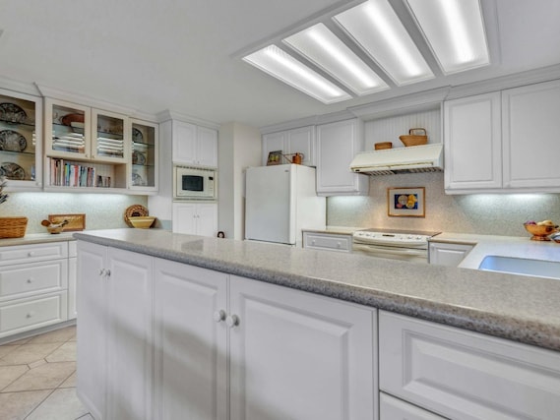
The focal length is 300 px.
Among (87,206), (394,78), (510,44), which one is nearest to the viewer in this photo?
(510,44)

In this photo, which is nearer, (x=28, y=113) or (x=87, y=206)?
(x=28, y=113)

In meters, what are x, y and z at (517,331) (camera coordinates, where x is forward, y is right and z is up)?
(0.47, 0.38, -0.20)

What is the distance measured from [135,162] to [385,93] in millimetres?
3134

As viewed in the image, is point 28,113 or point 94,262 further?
point 28,113

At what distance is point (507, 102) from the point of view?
2753 millimetres

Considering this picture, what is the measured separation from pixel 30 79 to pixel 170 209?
1.86 m

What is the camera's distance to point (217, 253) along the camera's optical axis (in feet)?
3.50

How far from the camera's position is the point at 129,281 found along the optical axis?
1.35m

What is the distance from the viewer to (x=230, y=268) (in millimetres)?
907

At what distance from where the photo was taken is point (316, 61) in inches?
96.2

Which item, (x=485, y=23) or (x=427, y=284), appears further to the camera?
(x=485, y=23)

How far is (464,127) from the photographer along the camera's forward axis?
297 centimetres

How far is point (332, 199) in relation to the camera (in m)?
4.28

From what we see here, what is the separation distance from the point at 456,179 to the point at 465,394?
2954mm

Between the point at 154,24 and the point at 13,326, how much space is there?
2.87 meters

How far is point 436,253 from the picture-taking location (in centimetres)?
282

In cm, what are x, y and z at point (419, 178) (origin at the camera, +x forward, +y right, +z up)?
(351, 166, 38)

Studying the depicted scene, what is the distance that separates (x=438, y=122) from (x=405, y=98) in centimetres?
49

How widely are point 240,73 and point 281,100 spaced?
31.0 inches

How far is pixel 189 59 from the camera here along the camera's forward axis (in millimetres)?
2456

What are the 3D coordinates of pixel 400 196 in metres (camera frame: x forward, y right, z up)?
(3.64, 1.48, 0.17)

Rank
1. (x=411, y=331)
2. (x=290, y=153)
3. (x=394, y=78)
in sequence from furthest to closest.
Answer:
(x=290, y=153), (x=394, y=78), (x=411, y=331)
